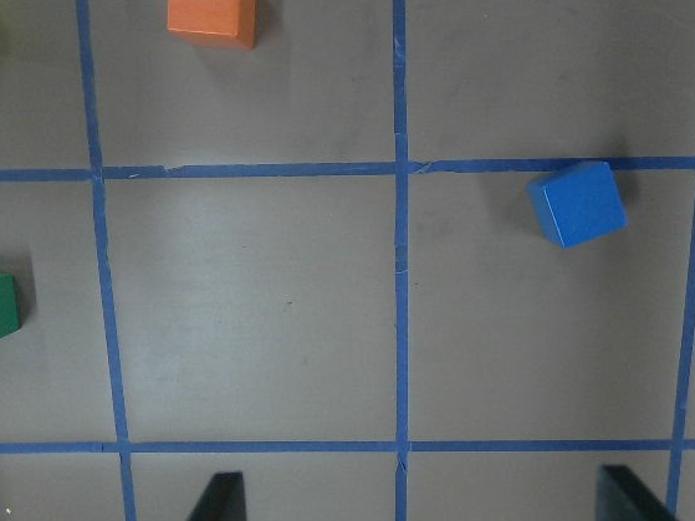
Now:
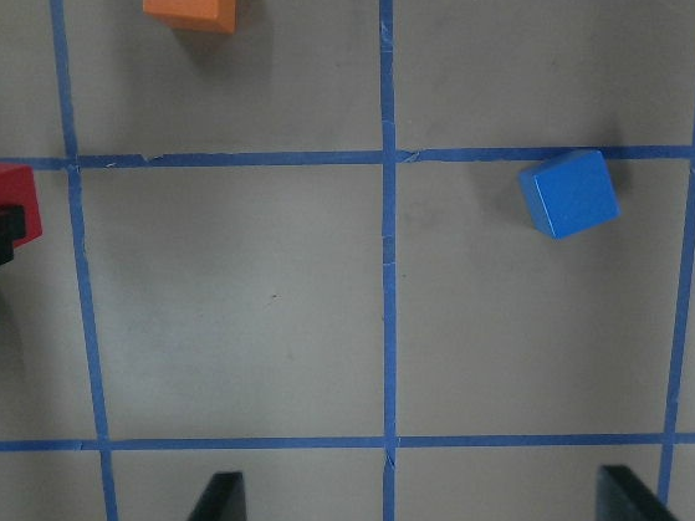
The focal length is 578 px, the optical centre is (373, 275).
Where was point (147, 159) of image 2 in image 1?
[168, 170]
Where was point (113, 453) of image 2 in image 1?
[133, 455]
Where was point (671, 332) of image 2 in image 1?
[680, 340]
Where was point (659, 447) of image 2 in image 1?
[668, 453]
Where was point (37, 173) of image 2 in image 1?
[64, 184]
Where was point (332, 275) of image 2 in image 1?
[346, 282]
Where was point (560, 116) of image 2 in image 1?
[568, 128]
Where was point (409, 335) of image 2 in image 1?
[421, 341]
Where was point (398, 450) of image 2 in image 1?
[410, 455]
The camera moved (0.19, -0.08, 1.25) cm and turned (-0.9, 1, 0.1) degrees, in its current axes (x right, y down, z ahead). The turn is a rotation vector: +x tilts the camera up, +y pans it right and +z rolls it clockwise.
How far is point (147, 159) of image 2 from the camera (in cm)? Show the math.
Match in image 1: (168, 170)
Lens distortion: small
Corrected for the turn = (168, 170) rotated by (0.9, -1, -0.1) degrees = (156, 160)
Disparity in x = 156 − 147 = 9 px, too small to triangulate
Depth ≈ 44.2 cm
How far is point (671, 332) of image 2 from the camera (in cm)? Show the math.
Match in image 1: (680, 340)
Lens distortion: small
Corrected for the turn = (680, 340) rotated by (0.9, -1, -0.1) degrees = (667, 330)
Disparity in x = 667 − 671 = -4 px, too small to triangulate
Depth ≈ 46.8 cm
